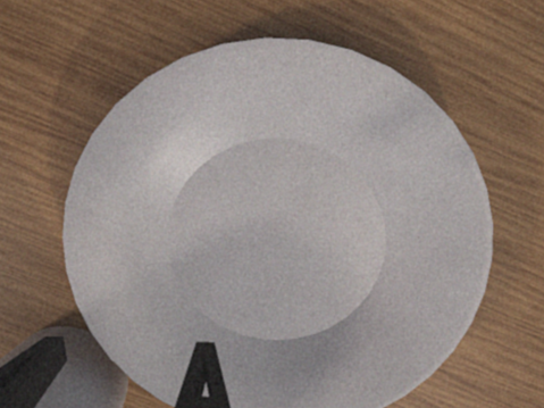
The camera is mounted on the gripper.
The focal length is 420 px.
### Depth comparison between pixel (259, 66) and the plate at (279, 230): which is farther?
the plate at (279, 230)

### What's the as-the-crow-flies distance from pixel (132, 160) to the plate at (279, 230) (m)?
0.066 metres

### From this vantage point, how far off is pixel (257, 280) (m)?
0.190 metres

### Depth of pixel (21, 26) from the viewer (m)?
0.162 metres

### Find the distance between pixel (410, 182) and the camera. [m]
0.167 metres

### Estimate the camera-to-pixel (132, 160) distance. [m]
0.163 metres

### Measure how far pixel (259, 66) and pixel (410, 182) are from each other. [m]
0.073 metres

